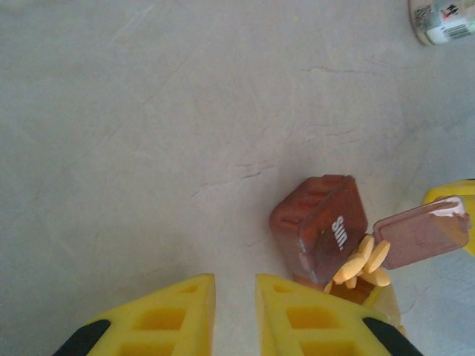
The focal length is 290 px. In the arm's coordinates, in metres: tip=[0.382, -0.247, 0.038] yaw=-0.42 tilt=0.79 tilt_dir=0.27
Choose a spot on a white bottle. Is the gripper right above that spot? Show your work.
White bottle: at (441, 21)
Going straight down, the gripper lands at: (209, 277)
Offset right in the image ~ 0.154 m
Offset up in the image ~ 0.132 m
Image right, in the arm's axes = (cos(yaw), sin(yaw)) = (cos(-0.42), sin(-0.42)) = (0.913, -0.408)
Image up, in the arm's axes = (-sin(yaw), cos(yaw)) = (0.408, 0.913)
Move = offset right * image right + offset up * image up = 0.154 * (0.913, -0.408) + 0.132 * (0.408, 0.913) = (0.194, 0.058) m
New position = tip + move = (0.382, -0.247) + (0.194, 0.058) = (0.576, -0.189) m
Distance to move = sqrt(0.194**2 + 0.058**2) = 0.202 m
Lined up (within 0.02 m)? 0.202 >= 0.02, so no
